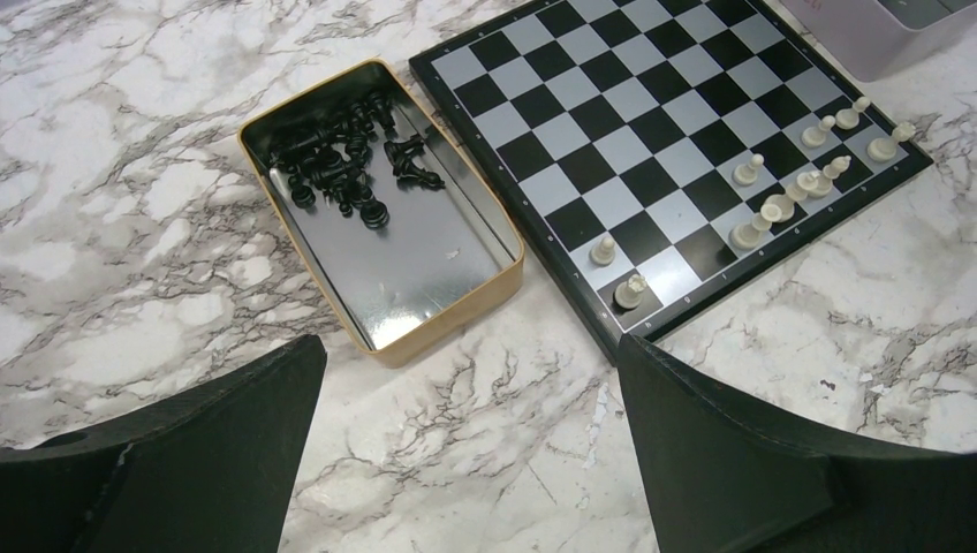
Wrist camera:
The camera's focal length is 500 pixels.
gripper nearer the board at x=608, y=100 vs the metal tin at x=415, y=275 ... the metal tin
